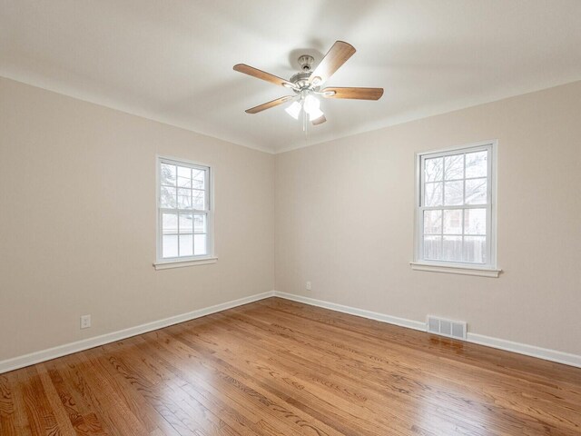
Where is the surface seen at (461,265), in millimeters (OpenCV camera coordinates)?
(1872, 521, 3078)

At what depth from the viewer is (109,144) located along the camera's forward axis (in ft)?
9.90

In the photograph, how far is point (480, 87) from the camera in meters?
2.78

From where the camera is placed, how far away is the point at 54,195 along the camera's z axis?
2.66 metres

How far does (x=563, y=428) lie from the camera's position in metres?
1.73

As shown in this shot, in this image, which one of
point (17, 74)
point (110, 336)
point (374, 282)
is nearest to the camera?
point (17, 74)

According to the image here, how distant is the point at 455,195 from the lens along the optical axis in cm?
320

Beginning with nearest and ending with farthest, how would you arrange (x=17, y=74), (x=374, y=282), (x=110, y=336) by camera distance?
(x=17, y=74), (x=110, y=336), (x=374, y=282)

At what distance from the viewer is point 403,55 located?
226 cm

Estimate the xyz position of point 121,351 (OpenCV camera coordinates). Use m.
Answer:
(-1.67, 1.31, 2.77)

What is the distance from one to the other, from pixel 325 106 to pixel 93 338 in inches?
138

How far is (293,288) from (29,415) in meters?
3.31

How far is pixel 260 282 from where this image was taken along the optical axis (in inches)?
185

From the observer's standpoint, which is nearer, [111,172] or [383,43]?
[383,43]

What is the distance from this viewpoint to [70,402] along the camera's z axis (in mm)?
1972

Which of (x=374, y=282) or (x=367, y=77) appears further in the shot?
(x=374, y=282)

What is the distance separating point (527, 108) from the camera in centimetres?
270

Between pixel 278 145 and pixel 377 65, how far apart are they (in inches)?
99.3

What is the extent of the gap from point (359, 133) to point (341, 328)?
2543 mm

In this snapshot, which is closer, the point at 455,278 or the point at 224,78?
the point at 224,78

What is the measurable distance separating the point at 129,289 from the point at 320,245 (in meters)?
2.57

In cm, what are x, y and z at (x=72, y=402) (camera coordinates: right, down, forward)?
(-153, 130, 197)

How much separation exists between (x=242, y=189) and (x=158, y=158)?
1346 millimetres
